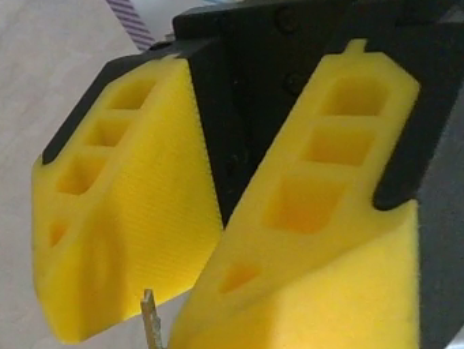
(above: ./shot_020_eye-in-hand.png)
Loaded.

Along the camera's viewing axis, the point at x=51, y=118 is 20 inches out.
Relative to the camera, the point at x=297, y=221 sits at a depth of 3 inches.
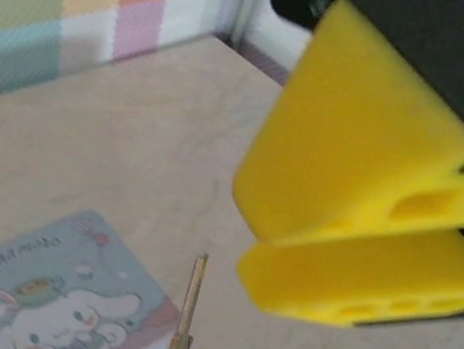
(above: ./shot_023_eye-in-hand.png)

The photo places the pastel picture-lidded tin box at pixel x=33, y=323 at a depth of 13 inches.
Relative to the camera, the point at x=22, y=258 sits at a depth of 15 inches.
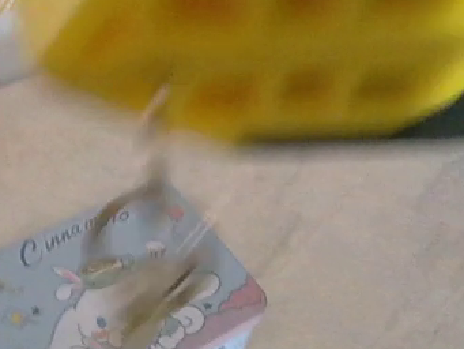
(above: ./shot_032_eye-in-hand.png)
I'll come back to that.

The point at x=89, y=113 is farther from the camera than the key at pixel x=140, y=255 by 8 inches.
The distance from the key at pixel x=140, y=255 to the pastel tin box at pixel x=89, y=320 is 2 inches.
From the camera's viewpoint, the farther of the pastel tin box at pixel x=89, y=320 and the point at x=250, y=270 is the point at x=250, y=270.
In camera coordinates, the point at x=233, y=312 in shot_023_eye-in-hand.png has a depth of 19 inches.
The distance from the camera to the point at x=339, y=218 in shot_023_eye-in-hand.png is 3 inches.
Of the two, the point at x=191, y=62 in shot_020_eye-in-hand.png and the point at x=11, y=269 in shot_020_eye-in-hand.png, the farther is the point at x=11, y=269 in shot_020_eye-in-hand.png.
